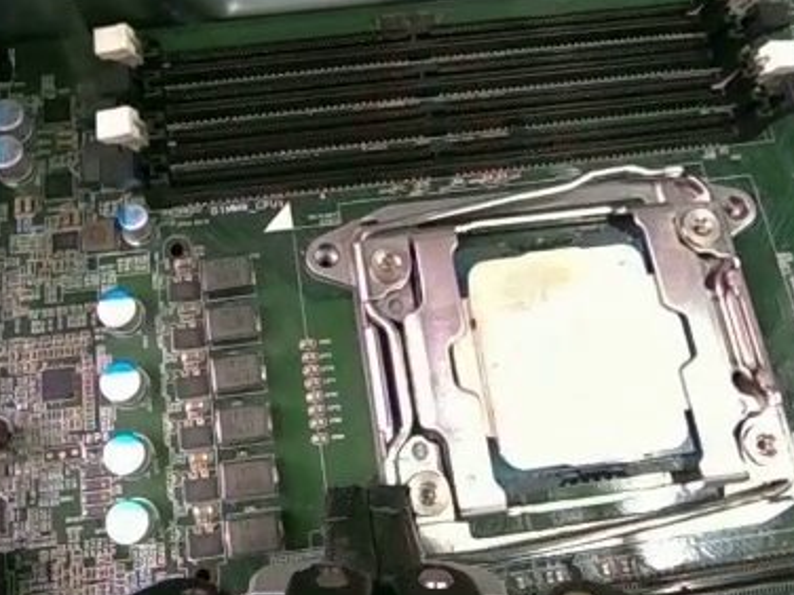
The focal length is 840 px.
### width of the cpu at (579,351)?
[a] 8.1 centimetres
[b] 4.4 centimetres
b

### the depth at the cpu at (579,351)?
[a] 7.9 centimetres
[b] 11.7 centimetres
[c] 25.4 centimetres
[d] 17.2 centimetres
d

